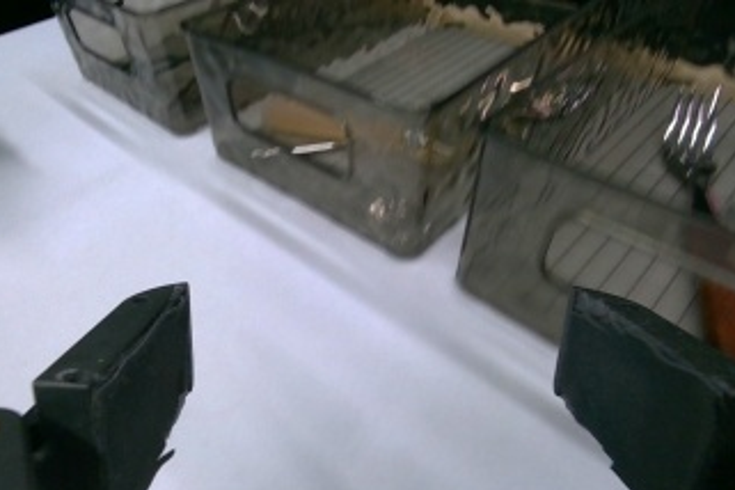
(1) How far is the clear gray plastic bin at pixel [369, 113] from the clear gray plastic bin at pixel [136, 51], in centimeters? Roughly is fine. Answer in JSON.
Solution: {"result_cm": 18}
